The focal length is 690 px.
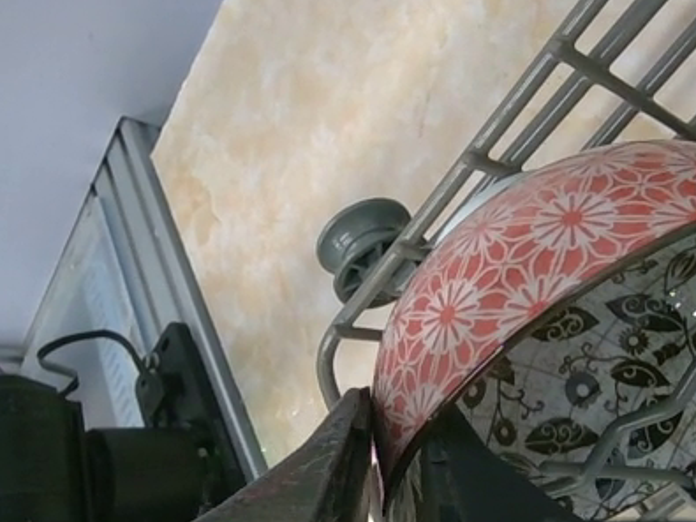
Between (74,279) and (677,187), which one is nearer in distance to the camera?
(677,187)

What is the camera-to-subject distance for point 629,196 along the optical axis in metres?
0.108

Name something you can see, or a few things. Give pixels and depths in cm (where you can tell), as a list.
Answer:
- red-orange bowl (557,253): 10.6 cm
- rack wires (457,187)

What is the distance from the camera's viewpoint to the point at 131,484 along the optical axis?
34.6cm

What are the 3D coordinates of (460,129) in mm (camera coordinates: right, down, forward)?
(47, -54, 289)

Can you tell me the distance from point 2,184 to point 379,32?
38.5 cm

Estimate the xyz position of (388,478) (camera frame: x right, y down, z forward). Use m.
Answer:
(0.007, 0.038, 0.118)

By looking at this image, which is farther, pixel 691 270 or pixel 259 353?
pixel 259 353

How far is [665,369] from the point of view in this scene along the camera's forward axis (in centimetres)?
18.3

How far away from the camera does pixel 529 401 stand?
0.617 feet

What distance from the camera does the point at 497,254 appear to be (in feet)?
0.376

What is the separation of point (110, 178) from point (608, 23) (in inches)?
17.56

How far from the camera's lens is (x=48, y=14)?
509 millimetres

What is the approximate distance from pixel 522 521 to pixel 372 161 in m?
0.266

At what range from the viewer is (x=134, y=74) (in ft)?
1.845

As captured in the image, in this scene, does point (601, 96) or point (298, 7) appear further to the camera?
point (298, 7)

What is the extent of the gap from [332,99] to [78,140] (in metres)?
0.303

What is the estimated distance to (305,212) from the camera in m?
0.368
